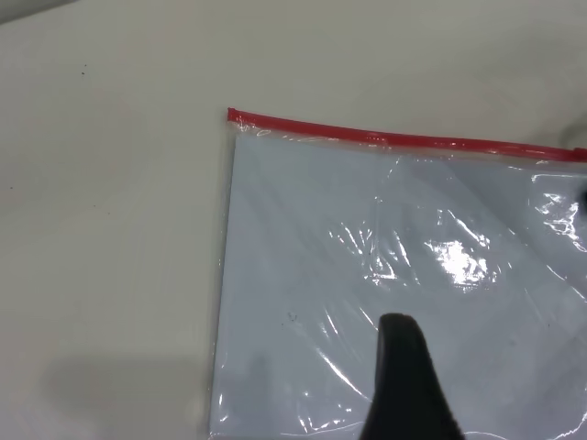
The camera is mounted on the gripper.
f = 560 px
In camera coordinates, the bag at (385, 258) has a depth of 0.412m.
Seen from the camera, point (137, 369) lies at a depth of 0.367m.
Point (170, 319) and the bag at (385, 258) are 0.159m apart.
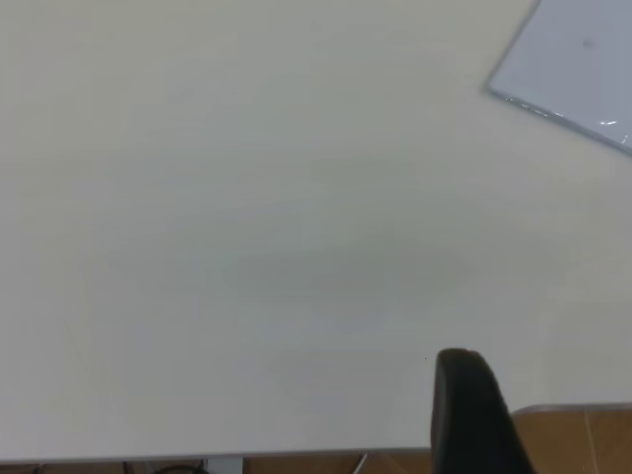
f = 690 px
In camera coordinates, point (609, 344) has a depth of 0.458m.
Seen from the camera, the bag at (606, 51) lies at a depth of 0.565m.
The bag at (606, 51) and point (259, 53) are 0.281m apart.
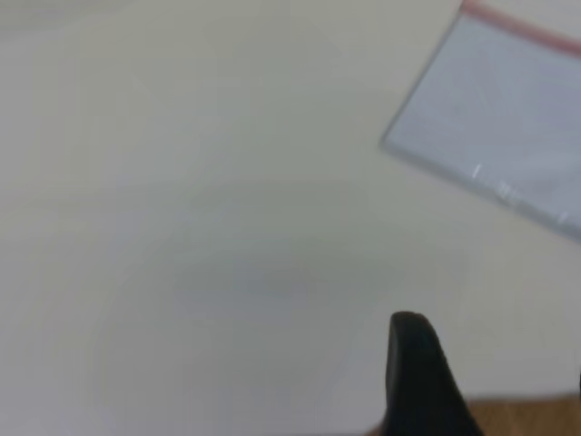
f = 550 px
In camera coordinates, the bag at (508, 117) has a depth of 0.589m.
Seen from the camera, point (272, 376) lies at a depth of 0.454m.
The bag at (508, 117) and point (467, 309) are 0.224m apart.
